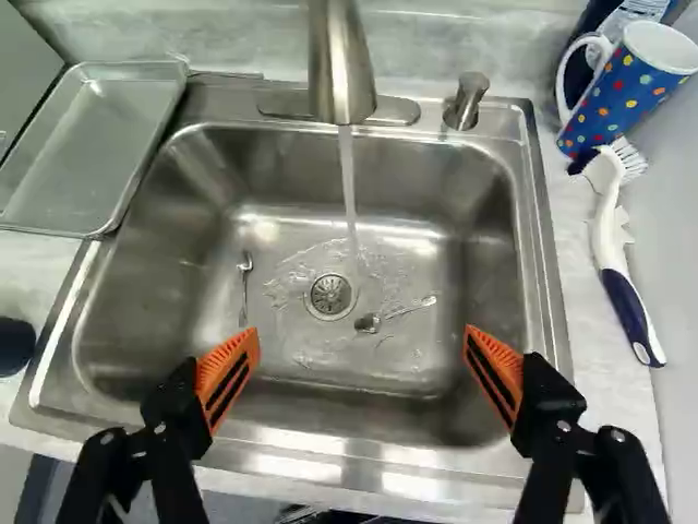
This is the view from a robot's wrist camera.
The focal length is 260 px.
Camera-to-surface at (549, 245) range? Reply in plain English.
=> Roughly 0.340 m.
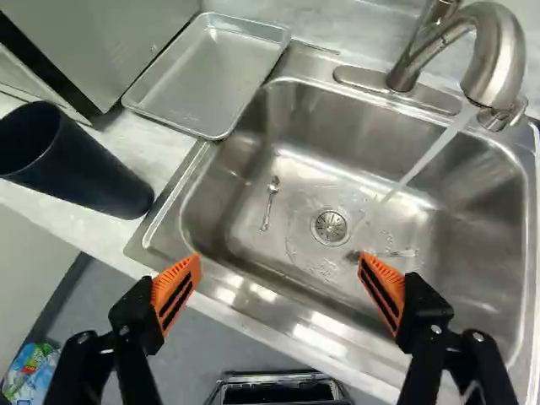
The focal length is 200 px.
Camera-to-sink at (354, 118) range? Reply in plain English.
=> Roughly 0.453 m.
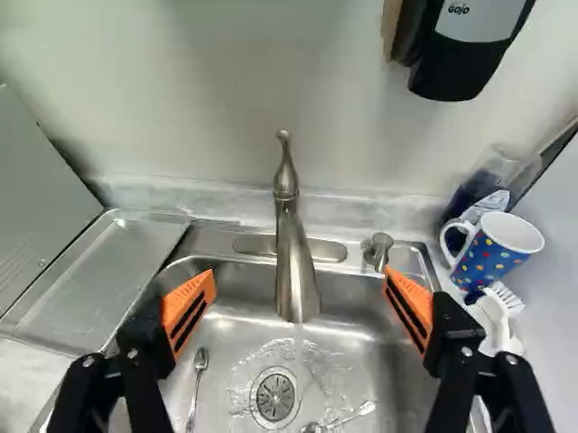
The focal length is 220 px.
Camera-to-soap pump at (379, 248) range? Reply in plain English.
=> Roughly 0.441 m.
